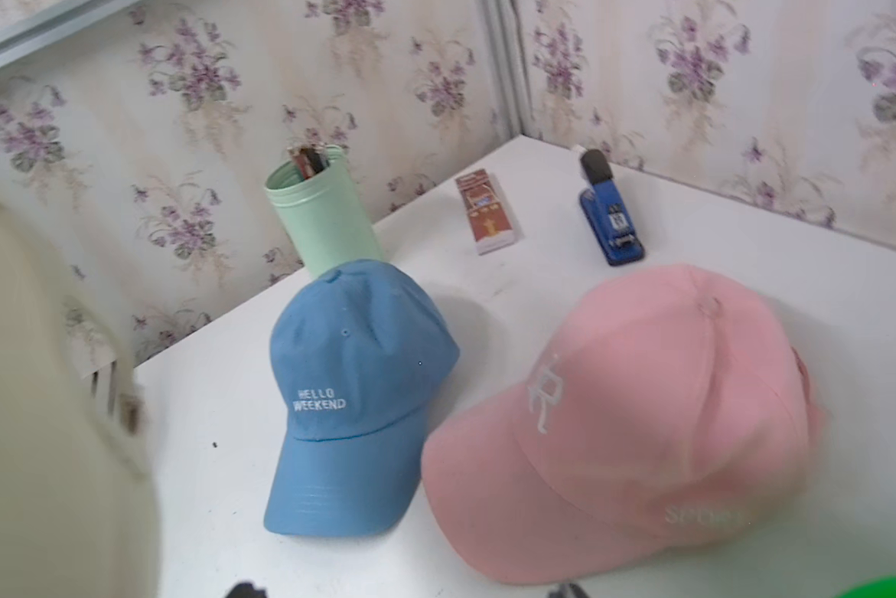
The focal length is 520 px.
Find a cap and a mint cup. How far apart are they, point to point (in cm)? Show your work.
Cap: pixel (353, 358), depth ≈ 43.8 cm
Mint cup: pixel (324, 217), depth ≈ 62.2 cm
Difference across the image ≈ 15.3 cm
Depth difference = 62.2 - 43.8 = 18.4 cm
Straight-line distance = sqrt(difference across the image^2 + depth difference^2) = sqrt(15.3^2 + 18.4^2) = 23.9 cm
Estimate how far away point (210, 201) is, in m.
0.76
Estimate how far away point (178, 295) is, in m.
0.80
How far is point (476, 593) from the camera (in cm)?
35.5
